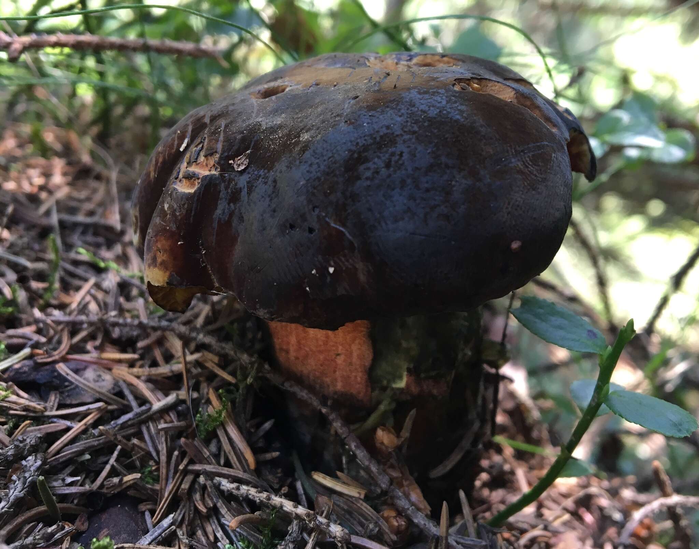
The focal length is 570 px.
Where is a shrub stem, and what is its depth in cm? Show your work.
Pixel: (578, 431)
Edges: (497, 526), (632, 320)
Span in pixels = √((632 - 497)² + (526 - 320)²) = 246 px
True span ≈ 5.8 cm
Distance from the camera = focal length · true span / span in pixels = 570 · 5.8 / 246 = 13.4 cm
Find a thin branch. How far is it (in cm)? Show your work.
Pixel: (297, 392)
Edges: (35, 319), (482, 543)
Span in pixels = √((482 - 35)² + (543 - 319)²) = 500 px
True span ≈ 13.2 cm
Distance from the camera = focal length · true span / span in pixels = 570 · 13.2 / 500 = 15.0 cm
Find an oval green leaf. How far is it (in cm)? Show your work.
Pixel: (558, 326)
Edges: (519, 307), (605, 348)
Span in pixels = √((605 - 519)² + (348 - 307)²) = 95 px
True span ≈ 2.4 cm
Distance from the camera = focal length · true span / span in pixels = 570 · 2.4 / 95 = 14.4 cm
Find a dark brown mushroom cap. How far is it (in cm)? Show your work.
Pixel: (360, 189)
Edges: (133, 217), (591, 158)
Span in pixels = √((591 - 133)² + (217 - 158)²) = 462 px
True span ≈ 9.9 cm
Distance from the camera = focal length · true span / span in pixels = 570 · 9.9 / 462 = 12.2 cm
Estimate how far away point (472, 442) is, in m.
0.167
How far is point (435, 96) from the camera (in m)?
0.125
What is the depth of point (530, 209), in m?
0.117
